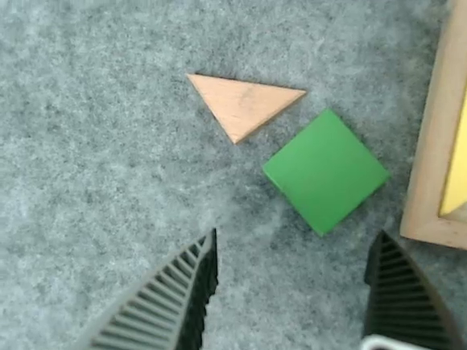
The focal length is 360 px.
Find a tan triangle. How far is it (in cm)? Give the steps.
Position in the image: (243, 104)
Opposite edges: (238, 142), (246, 82)
Size in the image = sqrt((246 - 238)^2 + (142 - 82)^2) = 61 px
True size ≈ 2.5 cm
Distance = focal length * true size / size in the image = 360 * 2.5 / 61 = 14.8 cm
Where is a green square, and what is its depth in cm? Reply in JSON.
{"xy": [326, 170], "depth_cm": 14.2}
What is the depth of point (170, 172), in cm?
15.8
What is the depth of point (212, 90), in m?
0.150
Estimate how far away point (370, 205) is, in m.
0.150
